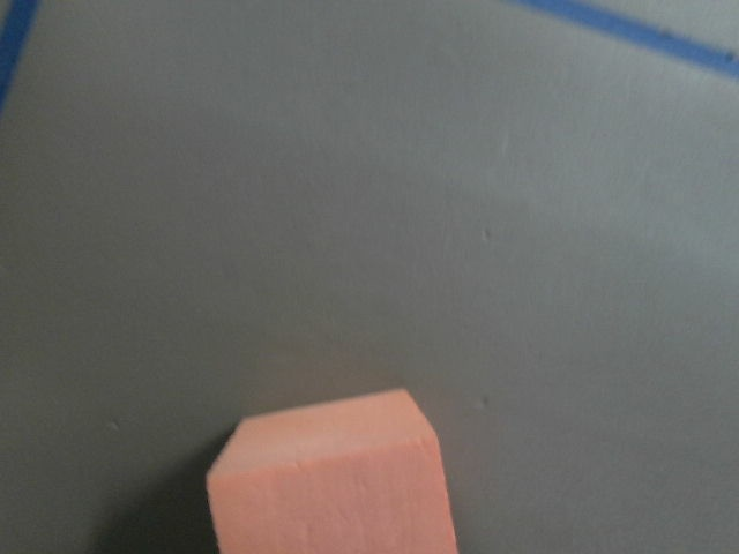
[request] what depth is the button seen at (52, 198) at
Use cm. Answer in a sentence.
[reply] I can't answer that: there isn't a button in the photo.
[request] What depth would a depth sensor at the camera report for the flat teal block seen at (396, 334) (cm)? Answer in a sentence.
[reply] This image doesn't seem to have a flat teal block in it.
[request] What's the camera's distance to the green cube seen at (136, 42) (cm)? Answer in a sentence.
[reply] This image doesn't seem to have a green cube in it.
[request] What depth does the camera see the point at (43, 137) at (cm)? Tell me briefly.
[reply] 19.5 cm.
[request] Where in the image do you see the orange block, and how far from the camera (in cm)?
[reply] (328, 479), 14.3 cm
